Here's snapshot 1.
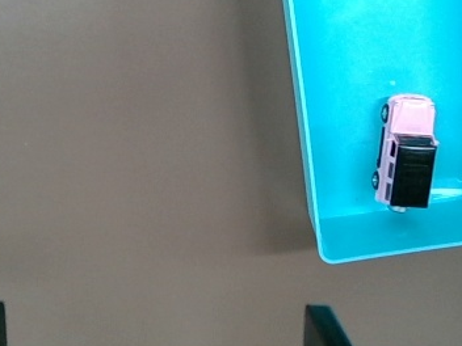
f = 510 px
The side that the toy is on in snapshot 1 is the right.
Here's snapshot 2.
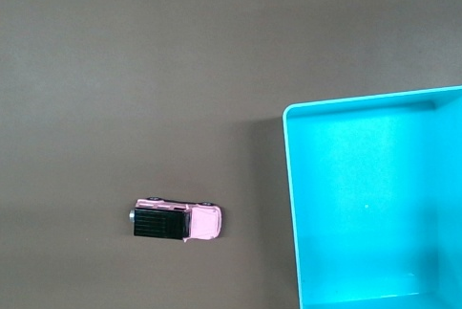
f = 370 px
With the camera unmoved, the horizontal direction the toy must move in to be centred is right.
